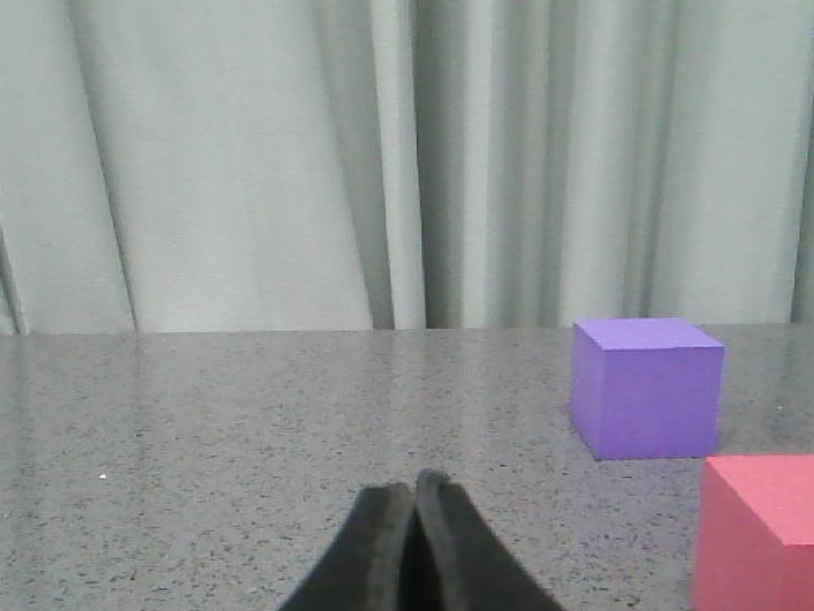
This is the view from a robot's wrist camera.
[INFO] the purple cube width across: 3.1 inches.
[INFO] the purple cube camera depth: 15.7 inches.
